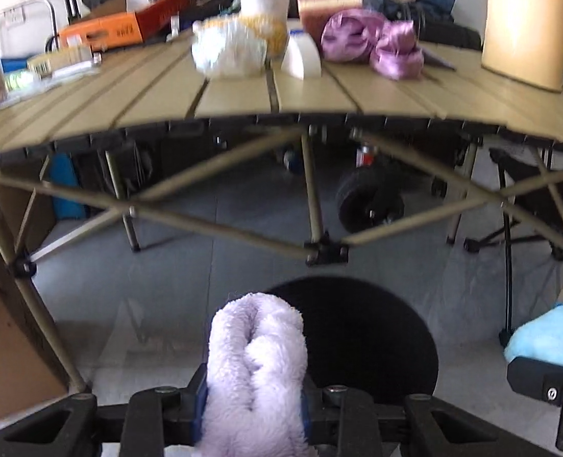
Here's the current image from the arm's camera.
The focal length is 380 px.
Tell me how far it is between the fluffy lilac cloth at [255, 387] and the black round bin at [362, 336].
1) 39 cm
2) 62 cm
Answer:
1
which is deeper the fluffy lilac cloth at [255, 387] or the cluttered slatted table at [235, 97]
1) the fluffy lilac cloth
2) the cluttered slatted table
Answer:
2
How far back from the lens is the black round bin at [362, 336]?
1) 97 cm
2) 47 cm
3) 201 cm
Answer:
2
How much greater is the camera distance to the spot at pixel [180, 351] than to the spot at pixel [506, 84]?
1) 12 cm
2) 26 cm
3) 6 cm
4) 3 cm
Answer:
2
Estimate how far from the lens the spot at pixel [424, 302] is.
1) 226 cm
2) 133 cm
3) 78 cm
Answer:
3
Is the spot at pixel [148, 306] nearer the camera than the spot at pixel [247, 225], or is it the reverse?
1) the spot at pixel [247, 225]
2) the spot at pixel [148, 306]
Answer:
2
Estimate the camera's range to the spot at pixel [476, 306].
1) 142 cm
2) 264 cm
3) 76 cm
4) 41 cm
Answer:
3
